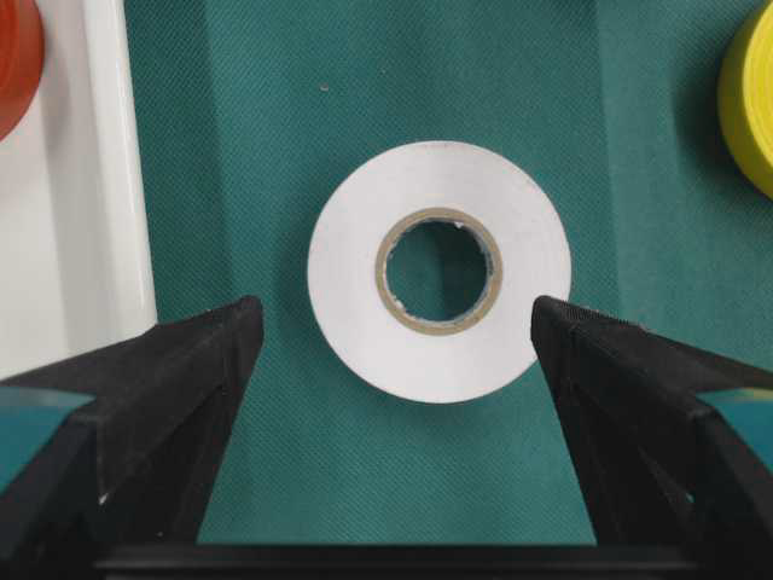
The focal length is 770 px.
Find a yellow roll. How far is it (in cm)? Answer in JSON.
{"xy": [747, 67], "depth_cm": 22.0}
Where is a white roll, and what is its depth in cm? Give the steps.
Location: (465, 357)
Edges: (376, 387), (495, 154)
Span in pixels = sqrt((495 - 376)**2 + (387 - 154)**2) = 262 px
True span ~ 7.5 cm
Distance = focal length * true span / span in pixels = 770 * 7.5 / 262 = 22.0 cm
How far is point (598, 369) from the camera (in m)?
0.125
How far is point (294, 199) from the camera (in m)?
0.241
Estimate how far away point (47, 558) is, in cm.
8.6
